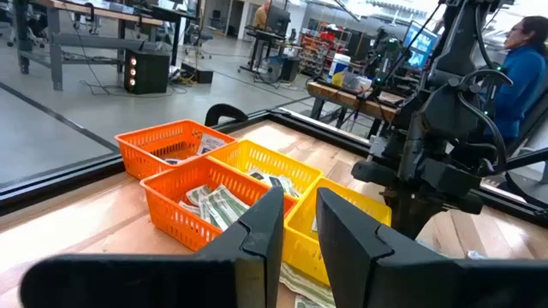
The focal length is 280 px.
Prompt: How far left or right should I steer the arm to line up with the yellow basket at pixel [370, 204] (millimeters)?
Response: 127 mm to the right.

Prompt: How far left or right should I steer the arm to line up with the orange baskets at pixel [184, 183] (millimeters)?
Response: 134 mm to the left.

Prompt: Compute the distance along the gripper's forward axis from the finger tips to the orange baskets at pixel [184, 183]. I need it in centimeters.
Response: About 23.9 cm.

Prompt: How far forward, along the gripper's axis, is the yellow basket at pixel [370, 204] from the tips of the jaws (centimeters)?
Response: About 26.1 cm.

